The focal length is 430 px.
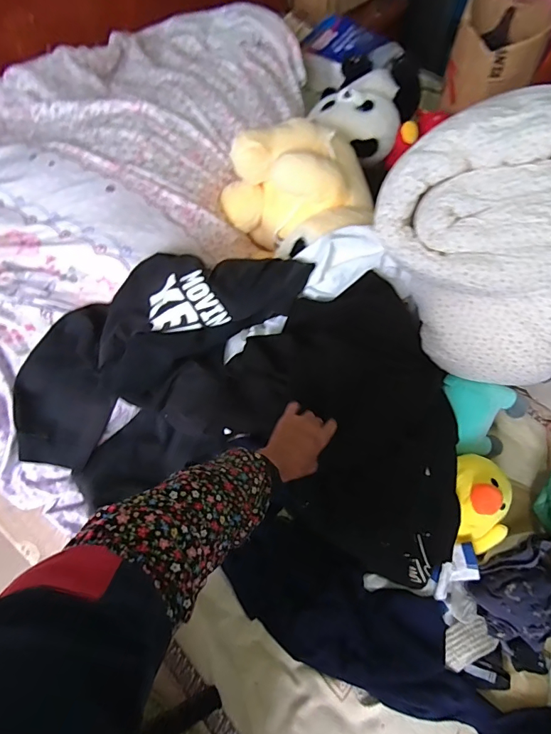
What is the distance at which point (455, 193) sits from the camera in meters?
0.642

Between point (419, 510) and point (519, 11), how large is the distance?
1302 millimetres

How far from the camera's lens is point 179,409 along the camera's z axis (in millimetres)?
810

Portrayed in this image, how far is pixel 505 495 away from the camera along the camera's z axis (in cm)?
66.7

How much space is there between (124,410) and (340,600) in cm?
52.0

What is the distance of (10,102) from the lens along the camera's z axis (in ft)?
3.069

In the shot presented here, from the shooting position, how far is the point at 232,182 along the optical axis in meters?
0.961

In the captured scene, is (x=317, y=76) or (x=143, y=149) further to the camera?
(x=317, y=76)

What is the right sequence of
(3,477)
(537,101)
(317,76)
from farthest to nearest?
1. (317,76)
2. (3,477)
3. (537,101)

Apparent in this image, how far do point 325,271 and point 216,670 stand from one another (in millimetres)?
692

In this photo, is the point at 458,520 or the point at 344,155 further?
the point at 344,155

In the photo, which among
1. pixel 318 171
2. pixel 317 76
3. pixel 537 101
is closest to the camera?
pixel 537 101

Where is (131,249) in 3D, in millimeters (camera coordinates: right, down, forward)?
(-256, -208, 799)

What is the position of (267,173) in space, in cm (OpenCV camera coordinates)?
(-1.3, -37.6, 86.3)

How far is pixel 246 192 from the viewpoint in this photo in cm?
93.4

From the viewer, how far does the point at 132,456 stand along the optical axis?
818mm

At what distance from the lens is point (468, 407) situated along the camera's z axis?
0.707 meters

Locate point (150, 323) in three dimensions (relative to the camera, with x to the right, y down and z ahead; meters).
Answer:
(-0.219, -0.074, 0.777)

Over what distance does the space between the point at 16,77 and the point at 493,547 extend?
1290 millimetres

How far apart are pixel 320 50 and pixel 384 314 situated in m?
0.980

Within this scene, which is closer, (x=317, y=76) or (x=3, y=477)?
(x=3, y=477)

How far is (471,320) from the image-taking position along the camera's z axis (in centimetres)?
66.7

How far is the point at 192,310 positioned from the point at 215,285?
0.061m
